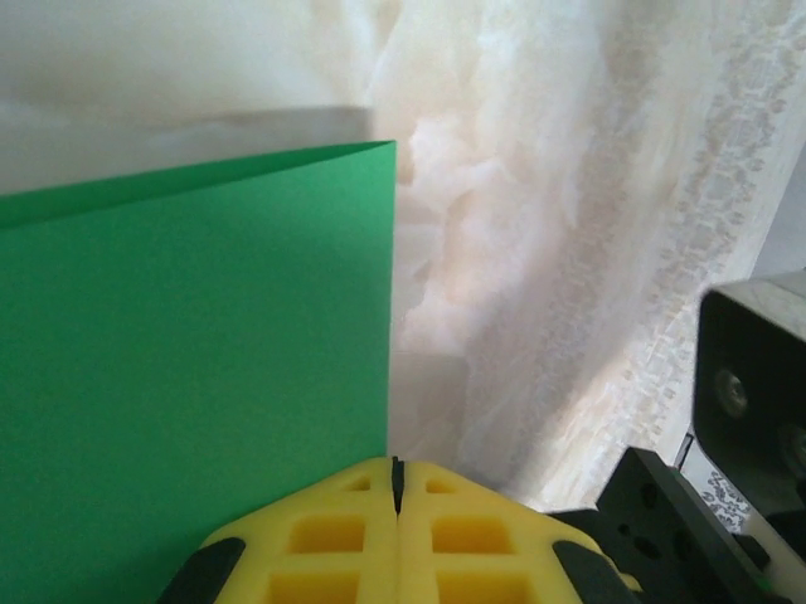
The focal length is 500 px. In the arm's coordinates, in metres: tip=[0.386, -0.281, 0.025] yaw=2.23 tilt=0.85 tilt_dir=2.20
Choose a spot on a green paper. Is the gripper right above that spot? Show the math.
Green paper: pixel (194, 317)
Where the gripper would land: (368, 465)
Offset right in the picture ≈ -0.028 m
Offset up in the picture ≈ 0.045 m
Picture right, in the arm's axes = (cos(yaw), sin(yaw)) = (cos(2.23), sin(2.23)) = (-0.612, 0.790)
Picture up, in the arm's axes = (-sin(yaw), cos(yaw)) = (-0.790, -0.612)
Move = offset right * picture right + offset up * picture up = -0.028 * (-0.612, 0.790) + 0.045 * (-0.790, -0.612) = (-0.018, -0.050) m
Goal = tip + move = (0.386, -0.281) + (-0.018, -0.050) = (0.368, -0.331) m
Length of the move = sqrt((-0.018)^2 + (-0.050)^2) = 0.053 m
Lined up (within 0.02 m)? 0.053 >= 0.02, so no
